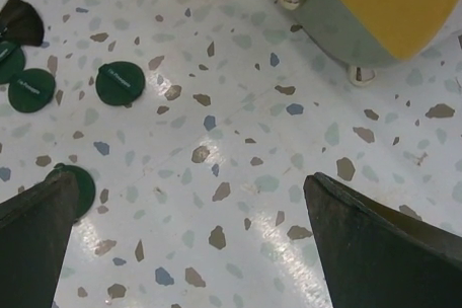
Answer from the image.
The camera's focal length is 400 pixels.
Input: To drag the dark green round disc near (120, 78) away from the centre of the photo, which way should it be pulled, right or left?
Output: Left.
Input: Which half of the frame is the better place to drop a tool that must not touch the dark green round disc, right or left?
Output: Right.
